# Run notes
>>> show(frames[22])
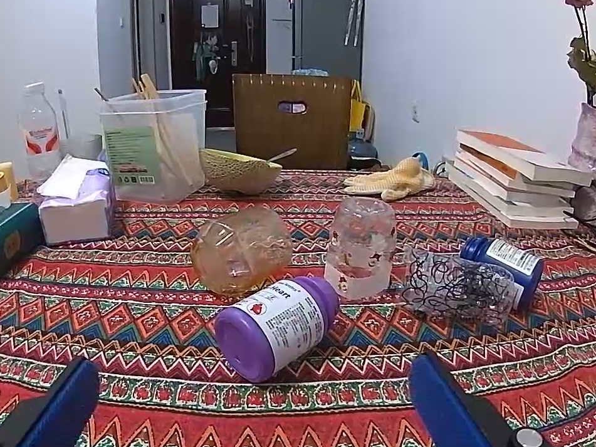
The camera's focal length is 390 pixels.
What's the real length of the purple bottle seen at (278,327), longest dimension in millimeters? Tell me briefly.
106 millimeters end to end.
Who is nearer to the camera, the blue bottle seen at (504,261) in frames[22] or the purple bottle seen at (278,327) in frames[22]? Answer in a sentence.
The nearer one is the purple bottle.
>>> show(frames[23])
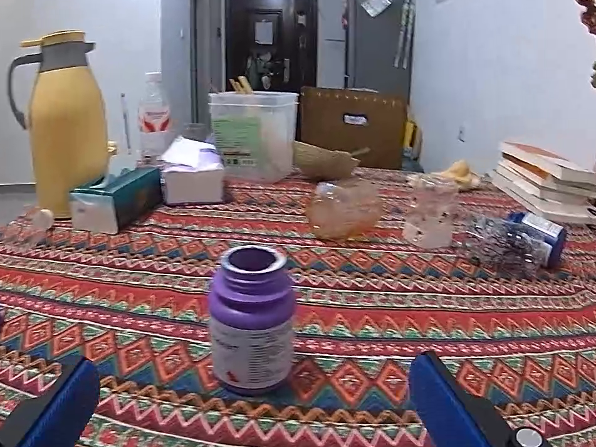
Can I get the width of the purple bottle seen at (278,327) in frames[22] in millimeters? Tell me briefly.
62 millimeters or so.
